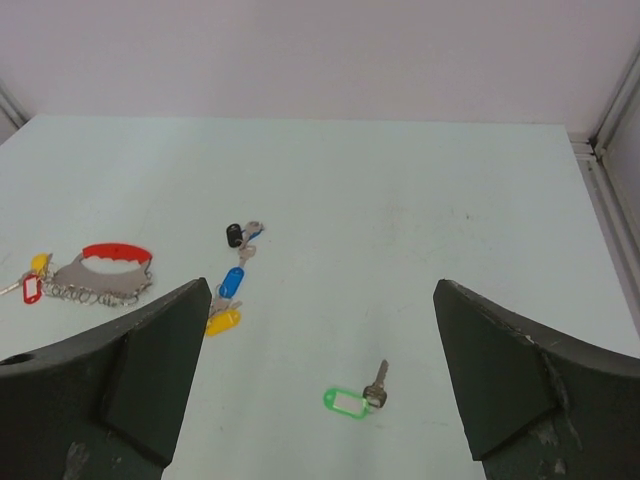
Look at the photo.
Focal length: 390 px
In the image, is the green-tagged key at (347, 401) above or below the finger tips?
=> below
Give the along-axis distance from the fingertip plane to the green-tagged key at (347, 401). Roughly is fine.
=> 47 mm
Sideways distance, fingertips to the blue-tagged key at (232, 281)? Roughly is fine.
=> left: 120 mm
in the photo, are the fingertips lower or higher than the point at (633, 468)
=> higher
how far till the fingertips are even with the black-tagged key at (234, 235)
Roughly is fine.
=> 285 mm
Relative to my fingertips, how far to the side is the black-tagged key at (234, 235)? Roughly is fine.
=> left: 129 mm
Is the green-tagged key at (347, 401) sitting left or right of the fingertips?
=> right
